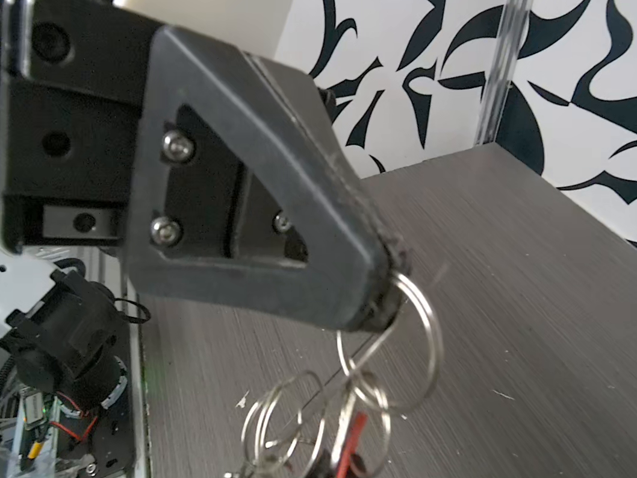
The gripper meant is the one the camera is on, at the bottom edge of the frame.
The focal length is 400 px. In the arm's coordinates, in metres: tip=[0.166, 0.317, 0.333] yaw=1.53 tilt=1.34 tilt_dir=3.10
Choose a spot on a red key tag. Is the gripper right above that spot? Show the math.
Red key tag: at (348, 451)
Going straight down, the gripper lands: below the picture
Gap right in the picture ≈ 0.005 m
Gap up in the picture ≈ 0.001 m
Picture right, in the arm's axes = (cos(yaw), sin(yaw)) = (cos(1.53), sin(1.53)) = (0.041, 0.999)
Picture up, in the arm's axes = (-sin(yaw), cos(yaw)) = (-0.999, 0.041)
Move = gap right × picture right + gap up × picture up = 0.005 × (0.041, 0.999) + 0.001 × (-0.999, 0.041) = (-0.001, 0.005) m
Target = tip + move = (0.166, 0.317) + (-0.001, 0.005) = (0.165, 0.322) m
Distance to move = √((-0.001)² + 0.005²) = 0.005 m
Lined up (within 0.02 m)? 0.005 < 0.02, so yes
